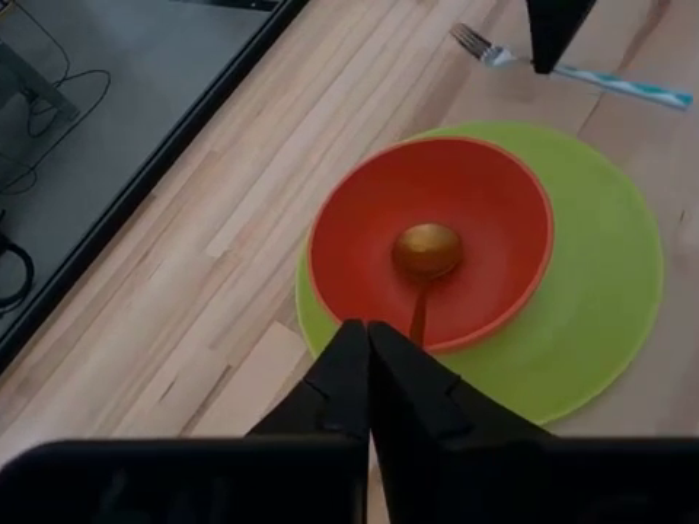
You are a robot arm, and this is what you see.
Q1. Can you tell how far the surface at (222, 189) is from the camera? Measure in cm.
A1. ~50.6 cm

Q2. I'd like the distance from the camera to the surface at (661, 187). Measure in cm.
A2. ~34.8 cm

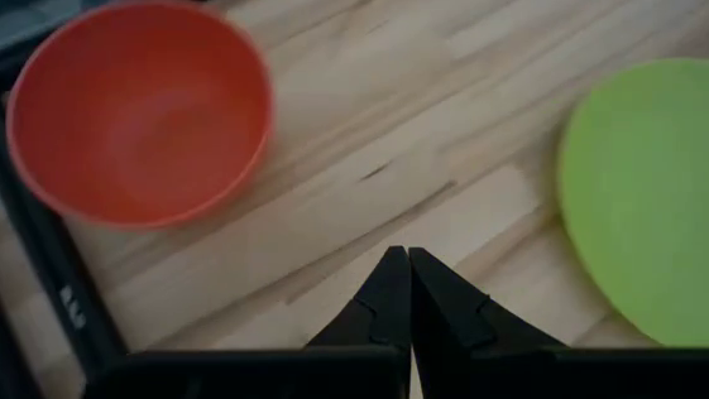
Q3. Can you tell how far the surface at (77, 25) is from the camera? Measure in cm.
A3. ~27.4 cm

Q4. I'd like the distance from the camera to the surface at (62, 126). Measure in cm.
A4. ~28.8 cm

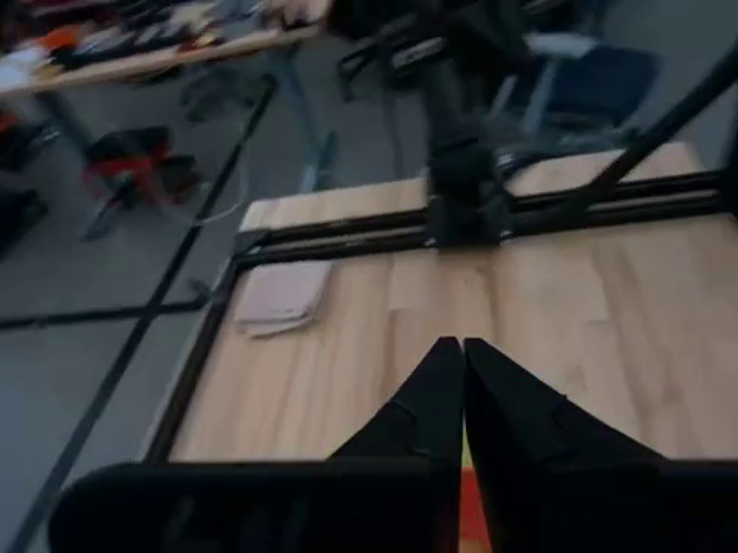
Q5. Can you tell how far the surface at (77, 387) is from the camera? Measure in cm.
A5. ~214.1 cm

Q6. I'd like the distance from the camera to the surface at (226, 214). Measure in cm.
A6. ~284.7 cm

